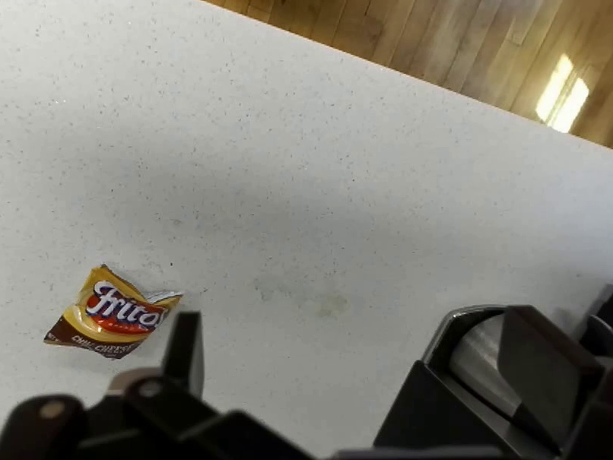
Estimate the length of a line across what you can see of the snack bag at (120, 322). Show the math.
Actual size ≈ 9.6 cm
Endpoints: (79, 294), (145, 339)
Size in the image = √((145 - 79)² + (339 - 294)²) = 80 px
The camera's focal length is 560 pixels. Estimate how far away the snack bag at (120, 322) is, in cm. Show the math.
Depth = focal length · actual size / size in the image = 560 · 9.6 / 80 = 67.2 cm
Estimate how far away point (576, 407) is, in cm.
12.6
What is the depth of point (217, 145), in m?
0.602
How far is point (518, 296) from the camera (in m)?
0.772
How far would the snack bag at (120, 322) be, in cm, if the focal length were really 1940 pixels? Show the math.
Depth = focal length · actual size / size in the image = 1940 · 9.6 / 80 = 232.8 cm
